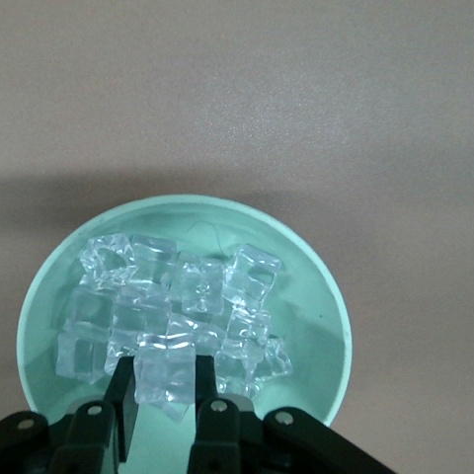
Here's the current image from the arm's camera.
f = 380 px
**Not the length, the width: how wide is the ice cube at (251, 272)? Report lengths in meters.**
Close to 0.024 m.

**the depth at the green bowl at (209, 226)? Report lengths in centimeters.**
It's roughly 18.1 cm from the lens.

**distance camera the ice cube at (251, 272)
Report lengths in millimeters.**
It's 181 mm away.

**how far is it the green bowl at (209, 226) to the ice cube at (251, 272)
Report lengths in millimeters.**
Best guess: 29 mm.

